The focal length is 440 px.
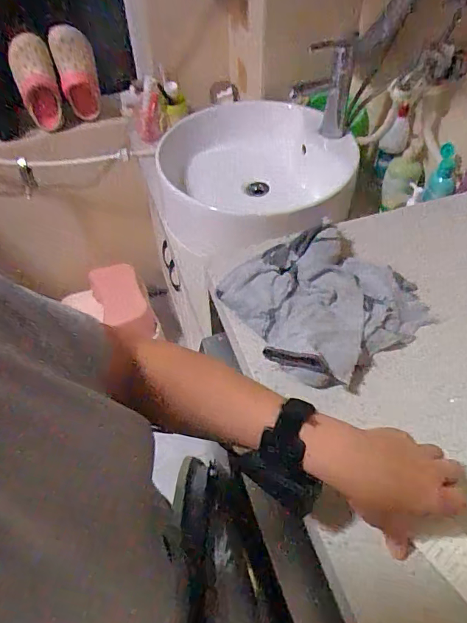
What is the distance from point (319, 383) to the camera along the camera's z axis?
1.628 feet

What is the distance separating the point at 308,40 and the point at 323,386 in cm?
74.1

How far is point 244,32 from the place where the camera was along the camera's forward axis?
106.7 centimetres

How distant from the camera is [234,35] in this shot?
110.6cm

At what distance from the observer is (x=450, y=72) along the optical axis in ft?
2.727

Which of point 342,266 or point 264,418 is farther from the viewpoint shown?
point 342,266

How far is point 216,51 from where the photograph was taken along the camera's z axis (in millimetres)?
1232

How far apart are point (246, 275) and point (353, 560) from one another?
0.345 metres

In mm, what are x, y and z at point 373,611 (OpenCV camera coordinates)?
(118, 253, 371)

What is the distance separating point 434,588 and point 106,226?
1361mm

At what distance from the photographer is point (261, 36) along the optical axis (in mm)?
1019

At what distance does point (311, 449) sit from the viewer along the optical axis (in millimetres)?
347

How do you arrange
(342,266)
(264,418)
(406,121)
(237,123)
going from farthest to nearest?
(237,123) > (406,121) > (342,266) > (264,418)

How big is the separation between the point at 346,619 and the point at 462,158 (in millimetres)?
880

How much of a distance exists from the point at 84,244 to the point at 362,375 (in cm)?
127.3

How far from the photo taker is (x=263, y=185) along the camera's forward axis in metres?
1.122

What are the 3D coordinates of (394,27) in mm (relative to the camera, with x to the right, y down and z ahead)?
(290, -512, 795)

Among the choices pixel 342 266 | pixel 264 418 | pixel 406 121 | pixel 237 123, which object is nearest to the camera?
pixel 264 418

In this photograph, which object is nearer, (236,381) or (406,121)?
(236,381)

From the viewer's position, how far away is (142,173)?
1314mm

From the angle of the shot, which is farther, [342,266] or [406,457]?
[342,266]

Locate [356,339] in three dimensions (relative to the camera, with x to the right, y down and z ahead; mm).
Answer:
(143, 33, 515)

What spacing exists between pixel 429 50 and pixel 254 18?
1.290 ft
